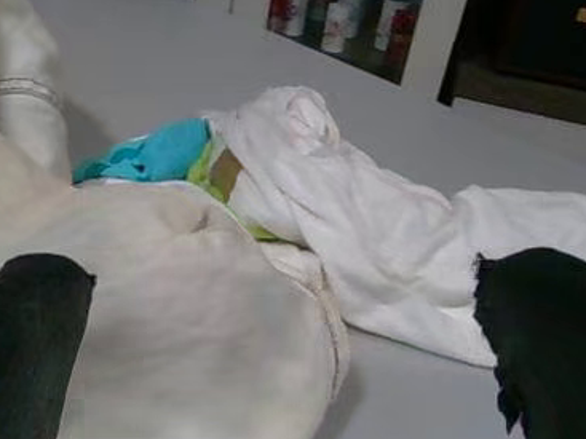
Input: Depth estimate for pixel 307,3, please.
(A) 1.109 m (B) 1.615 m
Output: A
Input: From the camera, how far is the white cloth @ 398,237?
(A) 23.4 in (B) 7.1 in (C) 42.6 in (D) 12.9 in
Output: D
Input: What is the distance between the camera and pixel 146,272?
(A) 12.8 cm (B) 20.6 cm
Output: B
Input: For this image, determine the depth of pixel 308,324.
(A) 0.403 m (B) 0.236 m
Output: B
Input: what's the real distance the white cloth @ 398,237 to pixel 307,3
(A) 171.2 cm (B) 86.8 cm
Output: B
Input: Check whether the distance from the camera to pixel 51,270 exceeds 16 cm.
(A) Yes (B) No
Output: B
